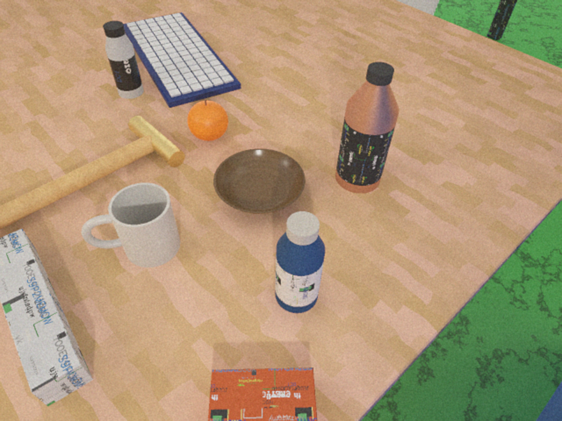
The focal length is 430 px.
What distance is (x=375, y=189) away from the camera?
605mm

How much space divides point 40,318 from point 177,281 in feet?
0.461

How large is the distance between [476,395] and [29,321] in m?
0.988

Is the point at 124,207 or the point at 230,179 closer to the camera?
the point at 124,207

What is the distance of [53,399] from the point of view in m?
0.403

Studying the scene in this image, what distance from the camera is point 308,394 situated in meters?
0.393

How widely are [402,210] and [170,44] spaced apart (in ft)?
1.788

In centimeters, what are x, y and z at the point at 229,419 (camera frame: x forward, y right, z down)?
(37.7, -4.5, 18.2)

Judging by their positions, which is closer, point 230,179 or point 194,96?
point 230,179

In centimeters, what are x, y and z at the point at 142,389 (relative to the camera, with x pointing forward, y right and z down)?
(41.9, -13.3, 17.3)

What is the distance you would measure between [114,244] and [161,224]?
77mm

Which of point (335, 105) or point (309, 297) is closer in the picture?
point (309, 297)

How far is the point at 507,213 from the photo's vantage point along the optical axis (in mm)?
580

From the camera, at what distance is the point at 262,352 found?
44.6 centimetres

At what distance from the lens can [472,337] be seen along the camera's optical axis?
1.126 meters

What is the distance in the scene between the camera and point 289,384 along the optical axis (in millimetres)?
398

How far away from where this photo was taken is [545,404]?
1.018 metres
